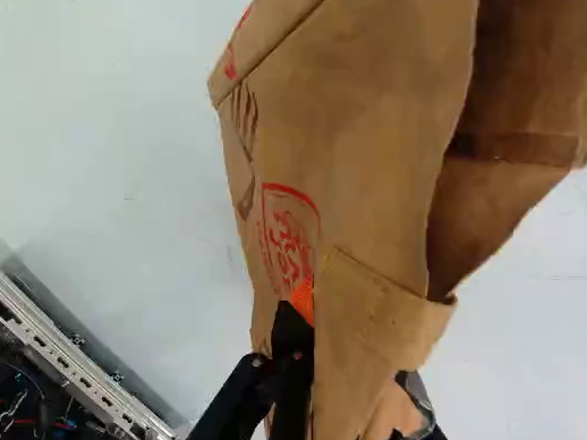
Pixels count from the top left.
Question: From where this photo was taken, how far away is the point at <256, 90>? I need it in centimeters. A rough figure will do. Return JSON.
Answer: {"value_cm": 15}

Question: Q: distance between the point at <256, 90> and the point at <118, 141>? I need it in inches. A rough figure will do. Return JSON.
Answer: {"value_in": 17}

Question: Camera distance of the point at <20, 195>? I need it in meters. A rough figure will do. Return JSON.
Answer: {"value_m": 0.49}

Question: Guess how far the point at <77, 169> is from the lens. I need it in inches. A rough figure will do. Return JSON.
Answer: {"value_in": 19}

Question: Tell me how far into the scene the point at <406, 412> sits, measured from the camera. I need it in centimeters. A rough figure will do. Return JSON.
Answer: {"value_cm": 9}

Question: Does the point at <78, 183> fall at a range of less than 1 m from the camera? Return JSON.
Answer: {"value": true}

